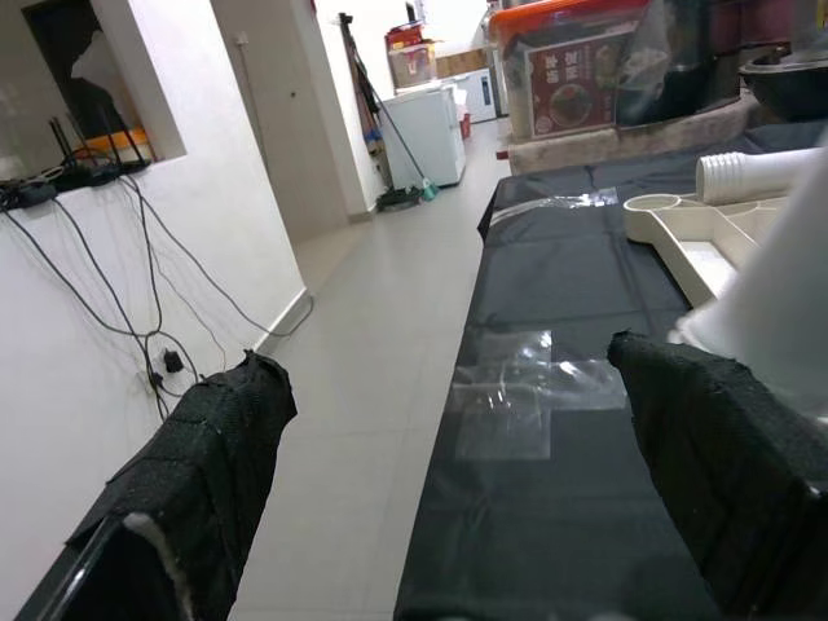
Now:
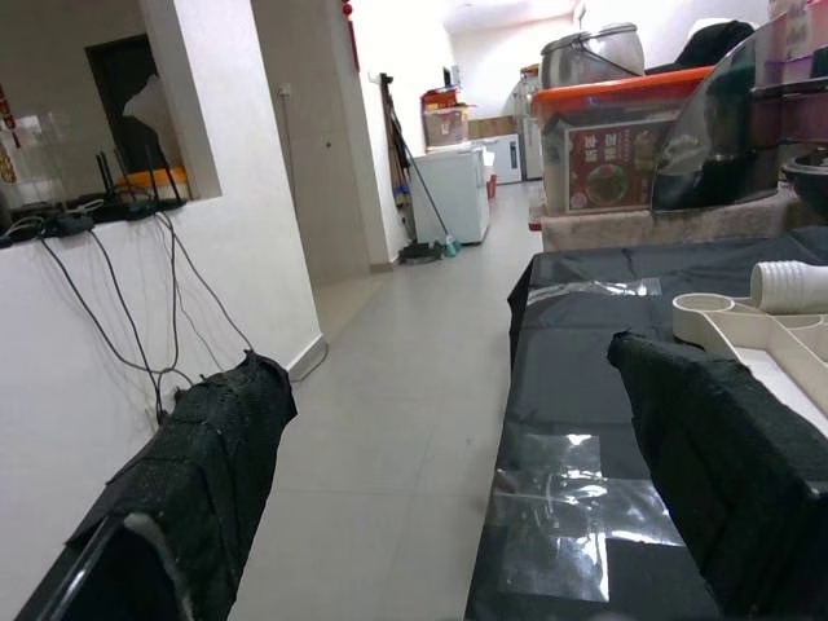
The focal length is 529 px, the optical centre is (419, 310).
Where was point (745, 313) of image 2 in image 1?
[690, 207]
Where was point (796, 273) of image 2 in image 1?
[734, 163]
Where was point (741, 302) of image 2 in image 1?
[687, 198]
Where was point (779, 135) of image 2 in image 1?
[740, 39]
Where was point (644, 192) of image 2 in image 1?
[608, 109]
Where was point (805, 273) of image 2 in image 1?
[743, 162]
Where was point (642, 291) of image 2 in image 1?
[599, 202]
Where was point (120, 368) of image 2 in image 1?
[105, 334]
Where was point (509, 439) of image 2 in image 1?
[468, 340]
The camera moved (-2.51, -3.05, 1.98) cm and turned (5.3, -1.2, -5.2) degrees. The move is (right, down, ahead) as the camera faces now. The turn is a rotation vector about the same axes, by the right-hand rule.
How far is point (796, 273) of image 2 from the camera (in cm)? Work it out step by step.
Match in image 1: (734, 163)
Lens distortion: small
With the camera's turn undone = (734, 163) rotated by (-5.3, 1.2, 5.2) degrees = (753, 242)
Shift in x = 753 − 796 = -43 px
Pixels from centre = 753 − 419 = 334 px
Depth = (focal length × move right − pixels from centre × move ahead) / shift = (529 × (-2.51) − 334 × 1.98) / (-43) = (-1327.79 − 661.32) / (-43) = -1989.11 / (-43) = 46.3 cm
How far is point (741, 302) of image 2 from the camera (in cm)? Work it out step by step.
Match in image 1: (687, 198)
Lens distortion: small
With the camera's turn undone = (687, 198) rotated by (-5.3, 1.2, 5.2) degrees = (704, 272)
Shift in x = 704 − 741 = -37 px
Pixels from centre = 704 − 419 = 285 px
Depth = (focal length × move right − pixels from centre × move ahead) / shift = (529 × (-2.51) − 285 × 1.98) / (-37) = (-1327.79 − 564.3) / (-37) = -1892.09 / (-37) = 51.1 cm
